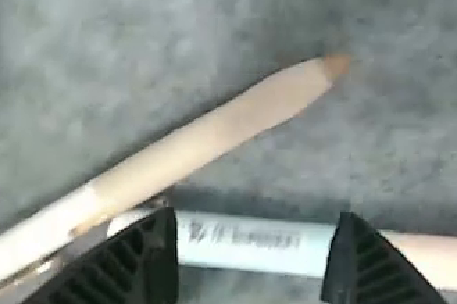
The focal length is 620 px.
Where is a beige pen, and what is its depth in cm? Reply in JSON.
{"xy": [275, 100], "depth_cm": 15.2}
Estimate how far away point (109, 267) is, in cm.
11.3
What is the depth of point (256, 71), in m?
0.152
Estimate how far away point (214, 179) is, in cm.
15.9
